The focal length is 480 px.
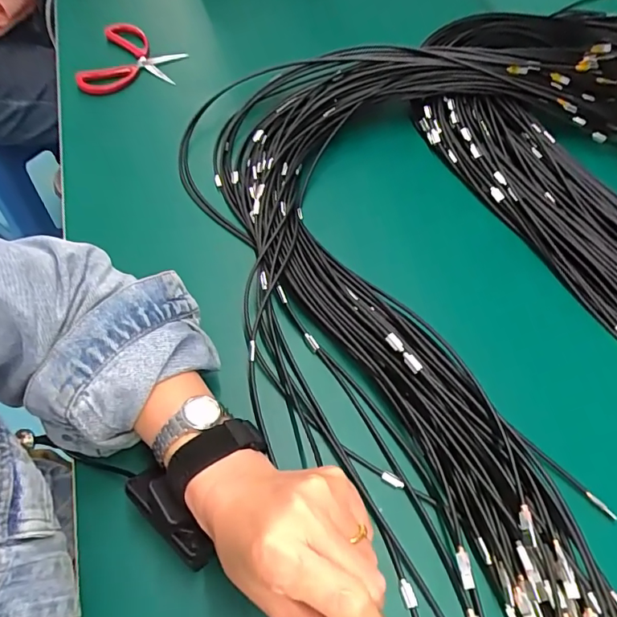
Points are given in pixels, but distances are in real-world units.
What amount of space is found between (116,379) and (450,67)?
0.499 meters

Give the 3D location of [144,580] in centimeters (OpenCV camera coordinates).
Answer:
(-11.4, 18.9, 33.1)

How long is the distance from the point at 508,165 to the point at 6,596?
56.1 centimetres

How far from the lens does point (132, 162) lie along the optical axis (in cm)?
58.4

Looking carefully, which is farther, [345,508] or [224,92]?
[224,92]

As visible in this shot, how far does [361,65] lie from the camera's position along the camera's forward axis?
568 mm

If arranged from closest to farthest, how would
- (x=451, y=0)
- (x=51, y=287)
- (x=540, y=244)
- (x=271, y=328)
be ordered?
(x=51, y=287), (x=271, y=328), (x=540, y=244), (x=451, y=0)

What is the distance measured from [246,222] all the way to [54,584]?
335 mm

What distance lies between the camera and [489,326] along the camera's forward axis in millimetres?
600

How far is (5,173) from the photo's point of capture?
112.0 cm

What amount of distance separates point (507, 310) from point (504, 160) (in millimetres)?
180

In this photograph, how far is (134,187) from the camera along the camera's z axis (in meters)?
0.590

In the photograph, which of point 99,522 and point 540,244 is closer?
point 99,522

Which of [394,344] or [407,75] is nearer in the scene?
[394,344]

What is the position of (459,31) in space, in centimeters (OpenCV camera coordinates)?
(19.2, -35.1, 60.5)

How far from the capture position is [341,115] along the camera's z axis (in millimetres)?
538

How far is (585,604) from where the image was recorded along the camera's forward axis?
0.982ft

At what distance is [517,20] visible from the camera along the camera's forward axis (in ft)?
2.063

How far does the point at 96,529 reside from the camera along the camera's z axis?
341 mm

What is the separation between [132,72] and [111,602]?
59.0 cm

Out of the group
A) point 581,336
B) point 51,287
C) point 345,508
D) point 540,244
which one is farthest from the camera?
point 581,336

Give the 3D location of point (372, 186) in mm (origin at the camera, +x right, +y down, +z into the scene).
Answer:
(78, -149, 583)

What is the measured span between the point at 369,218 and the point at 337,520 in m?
0.435
